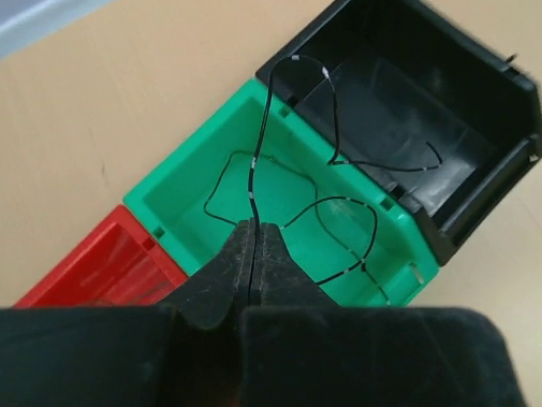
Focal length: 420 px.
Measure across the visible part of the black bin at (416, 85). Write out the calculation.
True size ≈ 18.3 cm
Edges: (326, 9), (506, 192)
Size in the image = √((506 - 326)² + (192 - 9)²) = 257 px
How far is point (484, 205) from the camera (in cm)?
29.4
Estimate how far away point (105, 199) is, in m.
0.36
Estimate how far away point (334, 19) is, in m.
0.30
